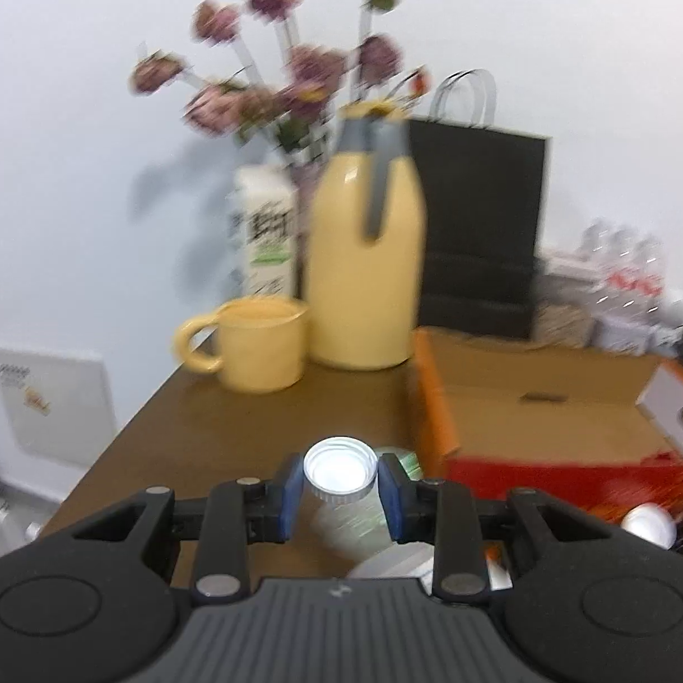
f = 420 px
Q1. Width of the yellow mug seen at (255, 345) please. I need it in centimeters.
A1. 14.8 cm

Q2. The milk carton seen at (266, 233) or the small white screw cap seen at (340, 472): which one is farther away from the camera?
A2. The milk carton

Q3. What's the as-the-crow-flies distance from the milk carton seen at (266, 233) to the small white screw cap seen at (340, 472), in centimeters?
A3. 45.3 cm

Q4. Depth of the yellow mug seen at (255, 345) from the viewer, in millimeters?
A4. 415 mm

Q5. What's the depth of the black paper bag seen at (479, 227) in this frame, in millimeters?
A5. 567 mm

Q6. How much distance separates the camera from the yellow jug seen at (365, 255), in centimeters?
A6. 44.8 cm

